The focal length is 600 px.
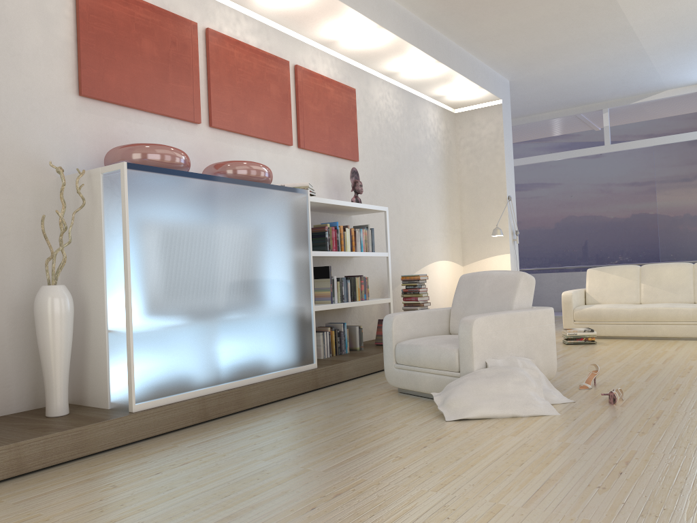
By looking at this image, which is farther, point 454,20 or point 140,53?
point 454,20

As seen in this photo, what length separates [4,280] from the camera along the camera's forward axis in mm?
3463

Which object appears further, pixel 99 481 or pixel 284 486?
pixel 99 481

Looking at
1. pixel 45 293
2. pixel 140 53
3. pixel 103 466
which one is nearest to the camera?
pixel 103 466

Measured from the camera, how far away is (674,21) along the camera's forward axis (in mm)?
6828

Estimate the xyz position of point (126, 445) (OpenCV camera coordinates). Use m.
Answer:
(-1.21, 1.00, 3.29)

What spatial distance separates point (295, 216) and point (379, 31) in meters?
2.41

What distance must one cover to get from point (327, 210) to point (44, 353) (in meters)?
3.07

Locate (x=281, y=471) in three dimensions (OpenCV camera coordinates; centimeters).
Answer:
(-30, 94, 270)

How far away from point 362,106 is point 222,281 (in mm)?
3493

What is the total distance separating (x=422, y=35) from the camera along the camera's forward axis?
6.46 metres

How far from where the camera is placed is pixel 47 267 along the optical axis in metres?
3.40

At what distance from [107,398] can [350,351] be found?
8.69 ft

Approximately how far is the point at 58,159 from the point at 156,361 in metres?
1.44

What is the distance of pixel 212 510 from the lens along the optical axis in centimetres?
228

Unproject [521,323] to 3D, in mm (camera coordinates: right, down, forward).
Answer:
(1163, 418, 4054)

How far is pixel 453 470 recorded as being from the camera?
261 centimetres

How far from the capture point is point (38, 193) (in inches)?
144

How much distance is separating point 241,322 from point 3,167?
5.54 feet

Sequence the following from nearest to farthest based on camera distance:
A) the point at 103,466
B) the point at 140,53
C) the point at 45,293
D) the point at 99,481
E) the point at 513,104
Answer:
the point at 99,481 → the point at 103,466 → the point at 45,293 → the point at 140,53 → the point at 513,104

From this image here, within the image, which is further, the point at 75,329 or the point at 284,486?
the point at 75,329

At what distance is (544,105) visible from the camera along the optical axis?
10.1 meters

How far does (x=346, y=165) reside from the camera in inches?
252
